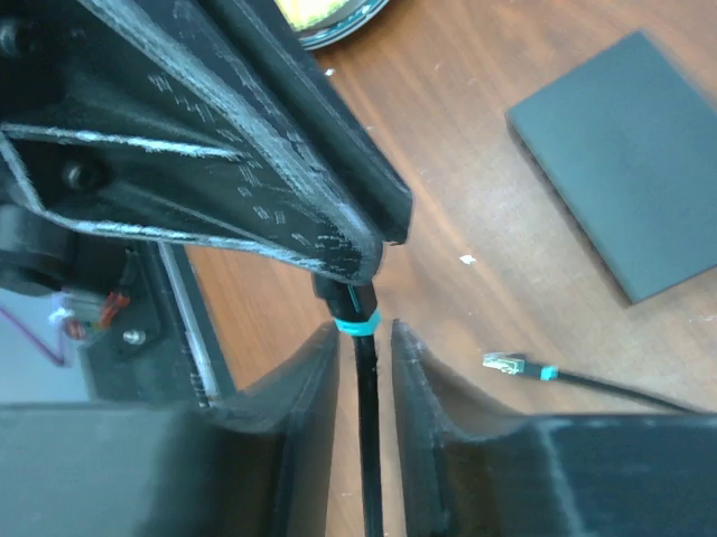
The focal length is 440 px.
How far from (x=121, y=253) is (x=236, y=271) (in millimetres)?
130

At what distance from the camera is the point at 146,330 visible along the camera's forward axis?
439 mm

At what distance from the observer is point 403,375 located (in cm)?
10.9

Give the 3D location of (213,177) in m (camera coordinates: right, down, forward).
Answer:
(-0.030, -0.019, 0.086)

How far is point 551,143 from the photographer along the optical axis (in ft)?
0.981

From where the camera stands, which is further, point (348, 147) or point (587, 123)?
point (587, 123)

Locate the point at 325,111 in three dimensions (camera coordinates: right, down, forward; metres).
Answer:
(-0.009, -0.034, 0.092)

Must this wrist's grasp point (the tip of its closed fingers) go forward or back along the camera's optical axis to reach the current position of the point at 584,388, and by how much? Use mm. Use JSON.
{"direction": "forward", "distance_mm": 133}

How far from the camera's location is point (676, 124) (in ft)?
0.887

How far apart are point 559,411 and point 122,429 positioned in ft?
0.989

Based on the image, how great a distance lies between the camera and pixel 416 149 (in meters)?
0.367

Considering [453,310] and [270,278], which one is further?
[270,278]

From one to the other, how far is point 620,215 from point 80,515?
30.6 centimetres

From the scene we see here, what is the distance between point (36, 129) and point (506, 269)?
11.24 inches

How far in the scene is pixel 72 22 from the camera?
74 mm

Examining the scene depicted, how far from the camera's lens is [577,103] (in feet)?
0.976

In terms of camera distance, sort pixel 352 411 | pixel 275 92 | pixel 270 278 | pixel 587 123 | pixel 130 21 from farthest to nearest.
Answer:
pixel 270 278 → pixel 352 411 → pixel 587 123 → pixel 275 92 → pixel 130 21

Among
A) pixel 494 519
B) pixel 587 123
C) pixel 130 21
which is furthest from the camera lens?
pixel 587 123

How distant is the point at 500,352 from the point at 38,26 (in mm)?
293

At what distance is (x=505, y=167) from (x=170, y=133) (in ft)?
0.963

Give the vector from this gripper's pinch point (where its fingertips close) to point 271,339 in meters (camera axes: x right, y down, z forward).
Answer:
(-0.083, 0.038, 0.238)

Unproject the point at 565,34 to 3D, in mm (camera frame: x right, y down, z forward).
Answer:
(152, -186, 336)

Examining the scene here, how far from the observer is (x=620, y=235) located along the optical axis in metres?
0.270

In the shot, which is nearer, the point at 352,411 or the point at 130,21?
the point at 130,21

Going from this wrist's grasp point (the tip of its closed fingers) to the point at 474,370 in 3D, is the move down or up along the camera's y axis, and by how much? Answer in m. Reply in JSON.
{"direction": "down", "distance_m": 0.050}

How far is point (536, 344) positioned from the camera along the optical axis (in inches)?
11.81

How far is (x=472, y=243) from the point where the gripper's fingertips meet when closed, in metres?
0.204
